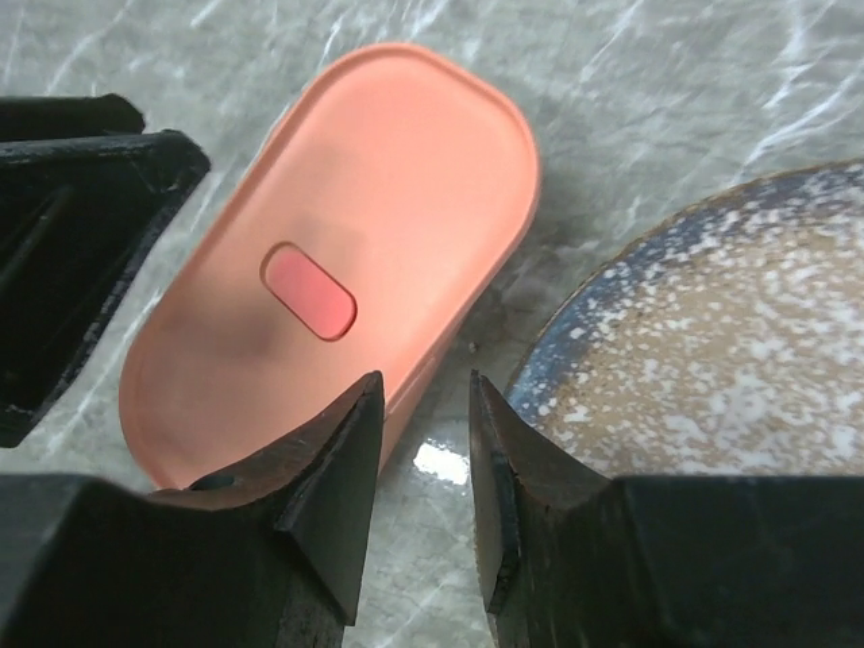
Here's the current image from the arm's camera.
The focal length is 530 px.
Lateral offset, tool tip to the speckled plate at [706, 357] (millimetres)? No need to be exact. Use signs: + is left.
-106
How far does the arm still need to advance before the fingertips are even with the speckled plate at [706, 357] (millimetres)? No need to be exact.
38
